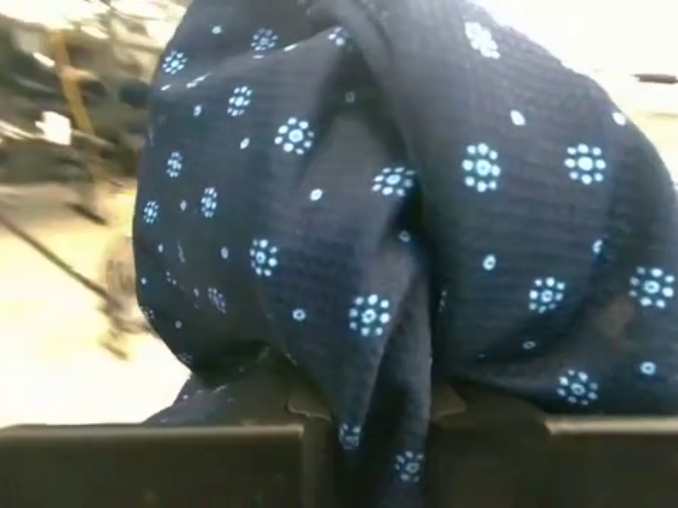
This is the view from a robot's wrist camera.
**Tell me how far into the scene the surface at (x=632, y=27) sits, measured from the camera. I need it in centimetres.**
Depth: 291.3 centimetres.

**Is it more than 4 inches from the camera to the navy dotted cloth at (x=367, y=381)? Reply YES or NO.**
NO

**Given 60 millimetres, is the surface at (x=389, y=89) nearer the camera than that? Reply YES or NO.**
NO

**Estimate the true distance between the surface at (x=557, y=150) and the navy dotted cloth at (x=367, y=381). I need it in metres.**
Looks like 0.051 metres.

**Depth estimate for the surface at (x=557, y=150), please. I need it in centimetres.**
8.0 centimetres from the camera.

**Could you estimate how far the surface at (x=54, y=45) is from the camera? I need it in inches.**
Around 142.4 inches.

